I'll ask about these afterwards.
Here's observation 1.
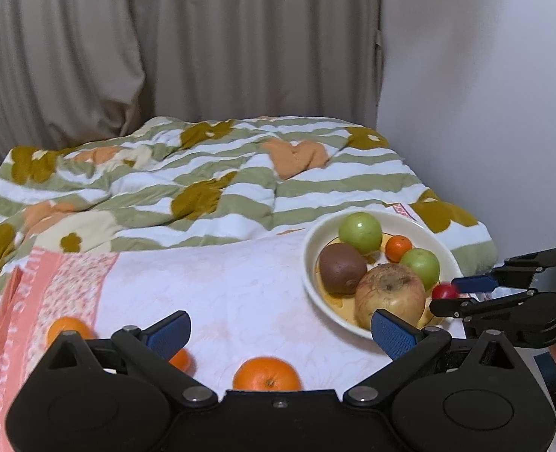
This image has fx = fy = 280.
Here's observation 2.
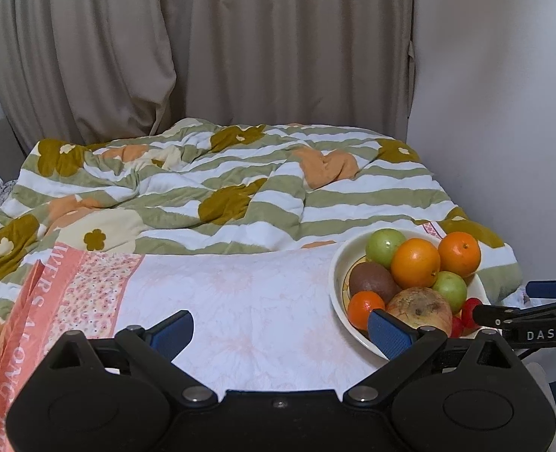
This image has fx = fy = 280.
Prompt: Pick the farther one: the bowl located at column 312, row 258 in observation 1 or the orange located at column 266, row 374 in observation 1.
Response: the bowl

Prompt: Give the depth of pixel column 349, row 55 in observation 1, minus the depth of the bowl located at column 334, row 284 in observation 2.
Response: 90.6 centimeters

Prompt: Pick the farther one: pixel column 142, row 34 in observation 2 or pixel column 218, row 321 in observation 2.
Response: pixel column 142, row 34 in observation 2

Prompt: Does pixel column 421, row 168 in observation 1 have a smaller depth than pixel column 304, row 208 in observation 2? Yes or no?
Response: no

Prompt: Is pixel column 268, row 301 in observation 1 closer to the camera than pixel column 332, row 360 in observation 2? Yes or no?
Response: no

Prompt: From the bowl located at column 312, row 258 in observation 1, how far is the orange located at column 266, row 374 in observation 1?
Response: 16.1 centimeters

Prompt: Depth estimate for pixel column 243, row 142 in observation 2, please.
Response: 109.9 centimeters

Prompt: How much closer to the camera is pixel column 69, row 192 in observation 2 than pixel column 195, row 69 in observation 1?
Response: 37.4 centimeters

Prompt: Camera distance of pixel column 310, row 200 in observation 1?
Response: 77.7 centimeters

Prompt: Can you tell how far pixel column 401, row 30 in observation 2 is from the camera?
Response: 99.5 centimeters

